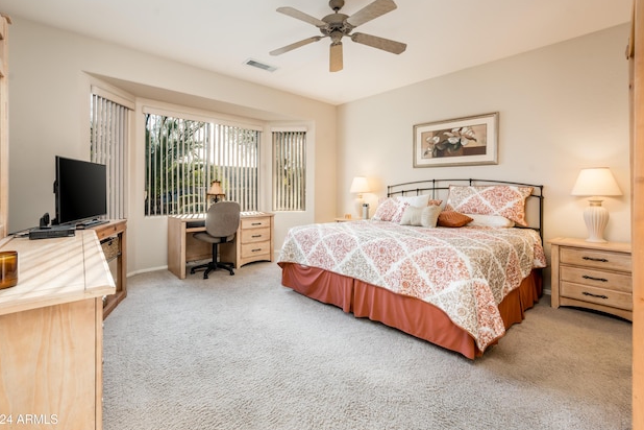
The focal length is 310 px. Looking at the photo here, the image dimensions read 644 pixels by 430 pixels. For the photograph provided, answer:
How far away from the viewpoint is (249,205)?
213 inches

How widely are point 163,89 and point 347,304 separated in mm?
3361

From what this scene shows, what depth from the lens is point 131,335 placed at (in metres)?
2.39

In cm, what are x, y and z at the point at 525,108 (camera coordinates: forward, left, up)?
(364, -235, 123)

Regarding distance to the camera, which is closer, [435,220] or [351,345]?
[351,345]

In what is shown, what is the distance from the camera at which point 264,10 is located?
9.22ft

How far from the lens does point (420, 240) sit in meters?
2.52

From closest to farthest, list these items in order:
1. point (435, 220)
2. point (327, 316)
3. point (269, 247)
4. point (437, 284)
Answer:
point (437, 284) < point (327, 316) < point (435, 220) < point (269, 247)

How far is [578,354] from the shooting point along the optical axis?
2175 millimetres

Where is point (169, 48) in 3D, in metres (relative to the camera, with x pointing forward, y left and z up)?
(3.51, 1.73, 1.88)

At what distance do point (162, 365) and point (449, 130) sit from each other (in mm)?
4139

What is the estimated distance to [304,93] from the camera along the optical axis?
512 centimetres

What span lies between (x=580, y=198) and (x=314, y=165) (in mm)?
3686

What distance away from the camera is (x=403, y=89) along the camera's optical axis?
4778mm

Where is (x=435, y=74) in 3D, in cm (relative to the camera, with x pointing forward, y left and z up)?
(428, -154, 191)

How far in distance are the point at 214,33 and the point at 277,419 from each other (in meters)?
3.43

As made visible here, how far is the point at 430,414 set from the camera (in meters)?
1.58

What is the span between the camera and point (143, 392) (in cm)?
172

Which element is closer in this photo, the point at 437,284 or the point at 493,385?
the point at 493,385

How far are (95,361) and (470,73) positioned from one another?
15.2ft

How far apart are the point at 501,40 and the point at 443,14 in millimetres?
948

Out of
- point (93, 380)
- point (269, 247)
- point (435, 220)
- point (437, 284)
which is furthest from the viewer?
point (269, 247)
